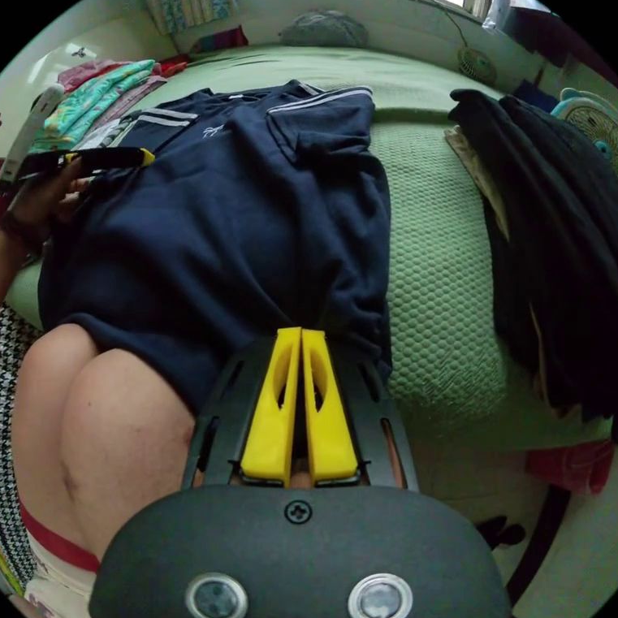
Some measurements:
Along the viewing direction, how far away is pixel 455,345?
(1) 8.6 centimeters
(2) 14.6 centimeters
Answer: 2
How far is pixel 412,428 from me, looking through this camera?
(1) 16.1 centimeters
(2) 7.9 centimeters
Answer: 1
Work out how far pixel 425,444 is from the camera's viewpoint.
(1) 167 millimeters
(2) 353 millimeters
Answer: 1
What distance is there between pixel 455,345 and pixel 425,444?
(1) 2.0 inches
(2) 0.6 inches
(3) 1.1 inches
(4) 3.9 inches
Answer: 4
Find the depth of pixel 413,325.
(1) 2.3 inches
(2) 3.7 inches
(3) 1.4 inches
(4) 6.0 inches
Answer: 4
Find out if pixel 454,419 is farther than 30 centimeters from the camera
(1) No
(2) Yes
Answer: 1
